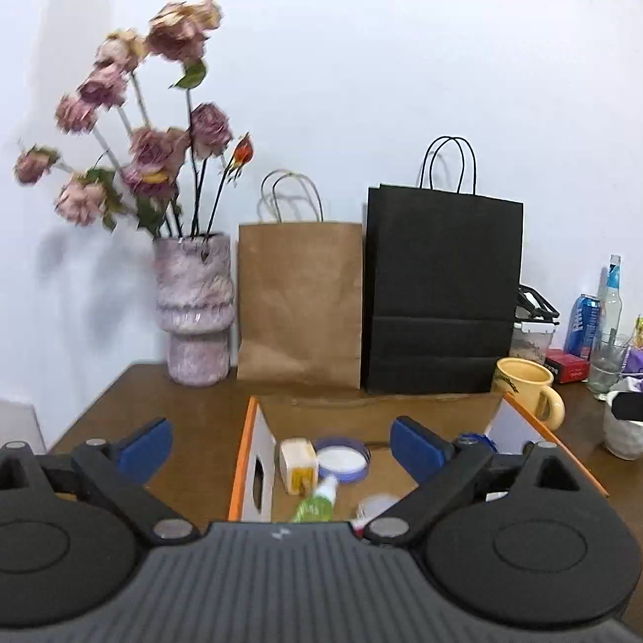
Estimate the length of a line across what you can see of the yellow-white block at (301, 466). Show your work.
Actual size ~ 3.9 cm
Edges: (279, 469), (317, 465)
Apparent size = sqrt((317 - 279)**2 + (469 - 465)**2) = 38 px
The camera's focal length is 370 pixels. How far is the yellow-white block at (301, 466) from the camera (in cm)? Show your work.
Depth = focal length * actual size / apparent size = 370 * 3.9 / 38 = 38.0 cm
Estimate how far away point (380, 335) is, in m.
0.563
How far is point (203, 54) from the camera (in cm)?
31.3
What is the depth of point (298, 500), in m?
0.350
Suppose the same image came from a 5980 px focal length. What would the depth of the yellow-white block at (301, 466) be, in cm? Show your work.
Depth = focal length * actual size / apparent size = 5980 * 3.9 / 38 = 613.7 cm
